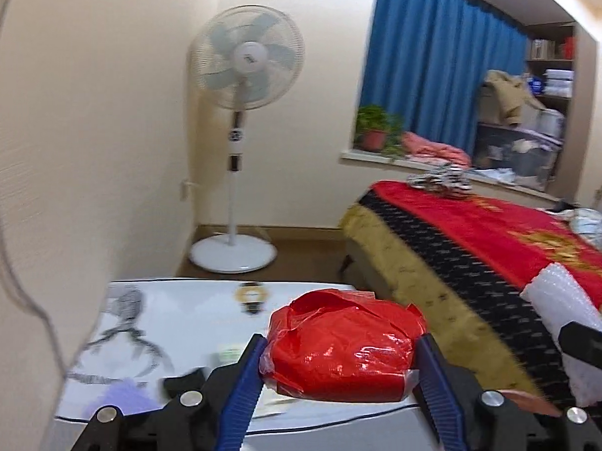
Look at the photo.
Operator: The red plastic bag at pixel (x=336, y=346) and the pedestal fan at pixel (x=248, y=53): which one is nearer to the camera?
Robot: The red plastic bag.
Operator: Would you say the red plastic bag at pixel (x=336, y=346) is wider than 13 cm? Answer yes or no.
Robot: No.
